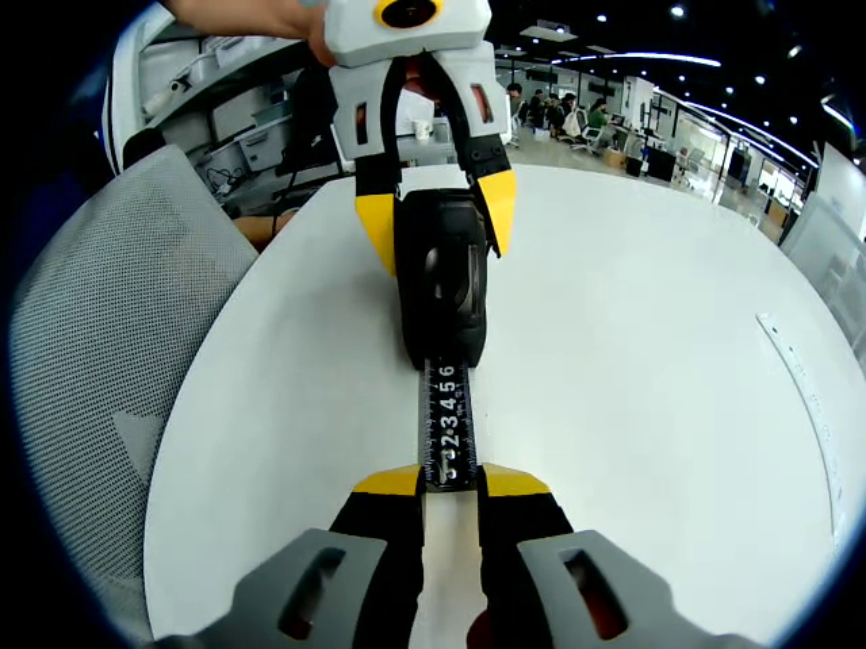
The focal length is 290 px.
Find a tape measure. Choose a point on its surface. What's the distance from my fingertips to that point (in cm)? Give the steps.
Where the fingertips would meet: pixel (452, 462), depth ≈ 12.5 cm
Tape measure: pixel (447, 402), depth ≈ 13.4 cm
Ahead = object depth - fingertip depth = 13.4 - 12.5 = 0.9 cm
Right of the fingertips ≈ -0.3 cm
Down from the fingertips ≈ -2.8 cm
Total distance = sqrt(ahead^2 + right^2 + down^2) = sqrt(0.9^2 + (-0.3)^2 + (-2.8)^2) = 3.0 cm
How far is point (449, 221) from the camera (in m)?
0.130
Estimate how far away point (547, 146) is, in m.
3.949
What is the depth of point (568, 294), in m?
0.210
